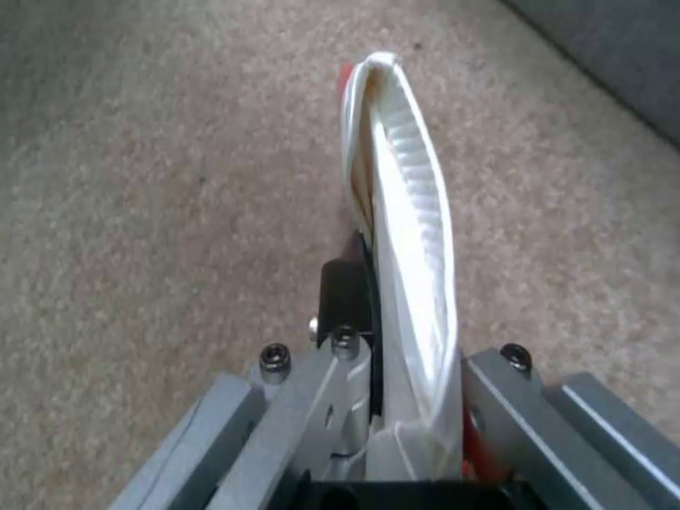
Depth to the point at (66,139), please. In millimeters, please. 177
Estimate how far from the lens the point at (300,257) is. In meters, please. 0.166
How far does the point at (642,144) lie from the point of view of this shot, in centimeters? 19.8
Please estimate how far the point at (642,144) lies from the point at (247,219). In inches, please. 8.9
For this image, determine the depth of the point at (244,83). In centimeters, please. 19.5
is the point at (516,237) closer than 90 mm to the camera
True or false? False.
